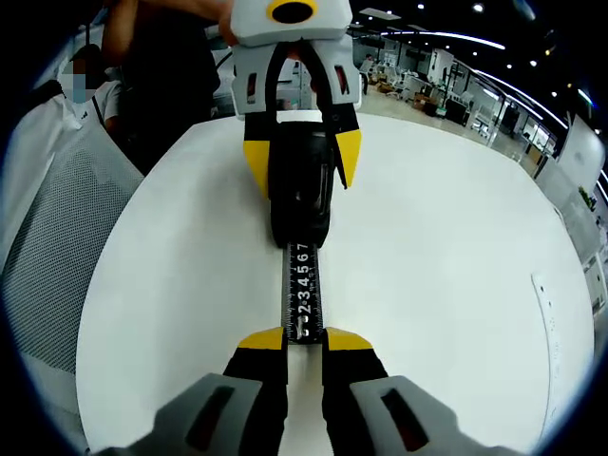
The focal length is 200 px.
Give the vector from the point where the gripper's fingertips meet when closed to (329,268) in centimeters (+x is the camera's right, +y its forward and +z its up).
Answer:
(1.3, 3.2, 3.5)

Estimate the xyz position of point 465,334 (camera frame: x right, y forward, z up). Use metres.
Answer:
(0.136, 0.116, -0.086)

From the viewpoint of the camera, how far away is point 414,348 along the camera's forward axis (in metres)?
0.116

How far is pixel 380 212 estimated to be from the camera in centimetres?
19.9

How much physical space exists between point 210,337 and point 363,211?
0.178 m

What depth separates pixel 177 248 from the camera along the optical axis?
0.164m

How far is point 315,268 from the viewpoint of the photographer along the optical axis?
5.61 inches

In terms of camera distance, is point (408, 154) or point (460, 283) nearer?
point (460, 283)

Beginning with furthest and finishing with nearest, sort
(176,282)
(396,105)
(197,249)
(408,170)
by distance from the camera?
(396,105) → (408,170) → (197,249) → (176,282)

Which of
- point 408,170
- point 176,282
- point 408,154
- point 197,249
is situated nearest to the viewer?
point 176,282

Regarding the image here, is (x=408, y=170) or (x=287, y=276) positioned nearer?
(x=287, y=276)

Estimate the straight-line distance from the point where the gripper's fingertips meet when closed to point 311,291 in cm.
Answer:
2.5

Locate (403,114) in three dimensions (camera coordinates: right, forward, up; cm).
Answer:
(169.4, 282.2, 213.3)

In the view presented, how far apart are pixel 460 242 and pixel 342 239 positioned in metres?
0.139

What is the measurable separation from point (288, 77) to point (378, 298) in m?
1.121

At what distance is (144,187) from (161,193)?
53 millimetres

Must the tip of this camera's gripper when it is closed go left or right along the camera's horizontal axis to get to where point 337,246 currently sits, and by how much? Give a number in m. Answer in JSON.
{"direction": "right", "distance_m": 0.022}

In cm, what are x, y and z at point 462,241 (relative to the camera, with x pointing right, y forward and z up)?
(17.4, 17.8, -0.8)

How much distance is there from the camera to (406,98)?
11.598 feet

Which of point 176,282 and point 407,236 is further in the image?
point 407,236

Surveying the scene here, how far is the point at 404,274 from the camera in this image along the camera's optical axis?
15.5 centimetres

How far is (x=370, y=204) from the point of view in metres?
0.205

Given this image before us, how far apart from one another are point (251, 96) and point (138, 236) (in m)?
0.191

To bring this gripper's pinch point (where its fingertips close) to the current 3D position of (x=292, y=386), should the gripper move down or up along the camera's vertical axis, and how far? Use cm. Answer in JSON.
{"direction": "down", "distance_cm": 3.5}

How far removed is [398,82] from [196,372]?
18.019 ft

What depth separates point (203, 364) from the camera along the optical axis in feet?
0.346

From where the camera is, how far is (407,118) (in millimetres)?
2703
